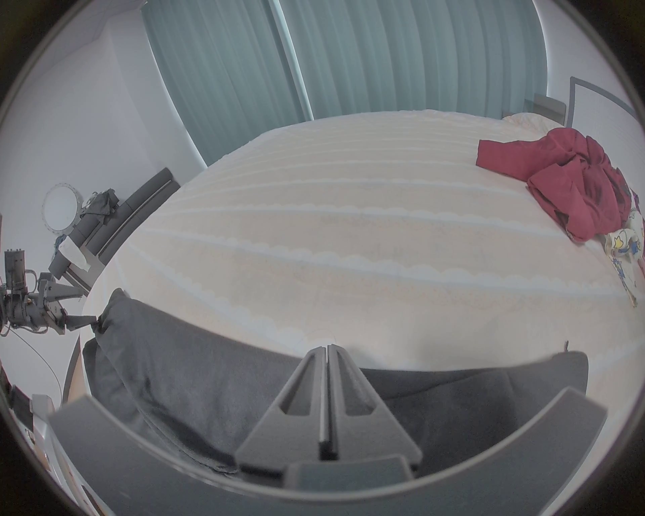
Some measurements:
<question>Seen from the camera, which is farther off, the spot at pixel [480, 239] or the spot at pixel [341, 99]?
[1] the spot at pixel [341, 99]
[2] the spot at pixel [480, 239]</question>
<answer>[1]</answer>
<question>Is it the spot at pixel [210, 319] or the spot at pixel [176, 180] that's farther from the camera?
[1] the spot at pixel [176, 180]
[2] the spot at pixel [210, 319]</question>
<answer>[1]</answer>
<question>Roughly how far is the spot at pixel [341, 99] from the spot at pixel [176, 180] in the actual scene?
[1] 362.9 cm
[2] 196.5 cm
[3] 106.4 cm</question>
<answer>[2]</answer>
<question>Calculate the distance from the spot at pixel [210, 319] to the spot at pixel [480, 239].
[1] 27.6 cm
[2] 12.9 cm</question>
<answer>[1]</answer>
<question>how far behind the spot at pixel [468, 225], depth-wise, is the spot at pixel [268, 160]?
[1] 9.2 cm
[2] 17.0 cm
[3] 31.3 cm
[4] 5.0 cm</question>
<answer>[3]</answer>
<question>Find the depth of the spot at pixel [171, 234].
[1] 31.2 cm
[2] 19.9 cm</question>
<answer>[1]</answer>
